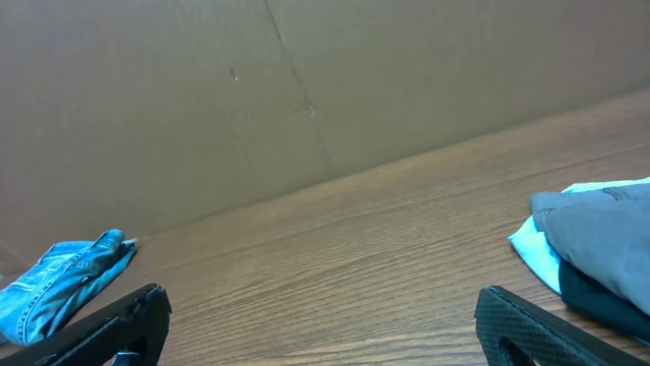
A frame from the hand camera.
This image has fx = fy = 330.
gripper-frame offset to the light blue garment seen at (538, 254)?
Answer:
right: 20.0 centimetres / down: 11.6 centimetres / forward: 17.7 centimetres
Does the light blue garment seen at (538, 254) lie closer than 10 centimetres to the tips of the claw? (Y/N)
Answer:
N
